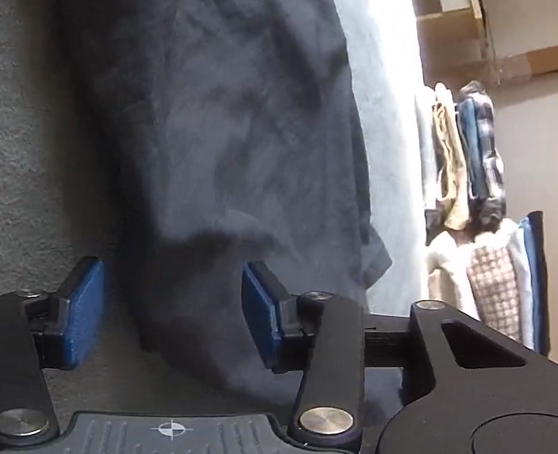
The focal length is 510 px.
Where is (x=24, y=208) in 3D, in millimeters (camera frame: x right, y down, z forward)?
(-78, -4, 146)

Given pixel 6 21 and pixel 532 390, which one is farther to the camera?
pixel 6 21

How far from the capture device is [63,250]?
0.160 meters

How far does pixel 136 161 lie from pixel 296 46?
15.4 cm

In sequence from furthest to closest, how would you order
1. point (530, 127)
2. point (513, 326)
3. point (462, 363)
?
point (530, 127) → point (513, 326) → point (462, 363)

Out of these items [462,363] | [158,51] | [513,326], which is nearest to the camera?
[462,363]

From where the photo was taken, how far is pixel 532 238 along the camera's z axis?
696 mm

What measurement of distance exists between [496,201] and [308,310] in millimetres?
730

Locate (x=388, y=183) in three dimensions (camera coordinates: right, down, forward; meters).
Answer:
(0.128, -0.048, 0.589)

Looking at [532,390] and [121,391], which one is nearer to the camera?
[532,390]

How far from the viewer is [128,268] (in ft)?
0.592

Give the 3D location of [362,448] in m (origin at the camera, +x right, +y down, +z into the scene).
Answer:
(0.013, 0.032, 0.069)

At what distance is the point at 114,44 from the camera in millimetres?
155

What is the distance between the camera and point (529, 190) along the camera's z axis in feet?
5.816

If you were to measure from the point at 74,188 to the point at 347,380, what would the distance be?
0.404ft

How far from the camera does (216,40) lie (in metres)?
0.228

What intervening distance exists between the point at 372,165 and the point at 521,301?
34.4 centimetres

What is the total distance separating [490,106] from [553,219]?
116.8 cm

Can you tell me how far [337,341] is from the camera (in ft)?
0.303

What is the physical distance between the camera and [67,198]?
0.534 feet

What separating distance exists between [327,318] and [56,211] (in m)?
0.102

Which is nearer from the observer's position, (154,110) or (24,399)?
(24,399)

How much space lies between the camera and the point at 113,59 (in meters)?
0.156
